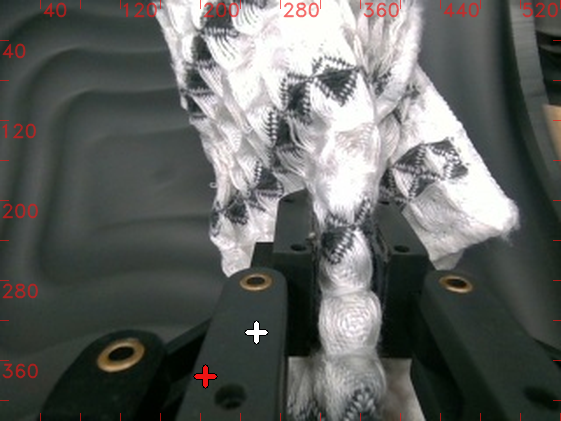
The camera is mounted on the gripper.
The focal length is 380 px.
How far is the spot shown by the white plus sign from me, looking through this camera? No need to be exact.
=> 0.06 m
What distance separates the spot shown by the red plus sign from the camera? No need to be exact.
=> 0.05 m
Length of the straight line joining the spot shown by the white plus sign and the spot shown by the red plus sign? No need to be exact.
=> 0.01 m
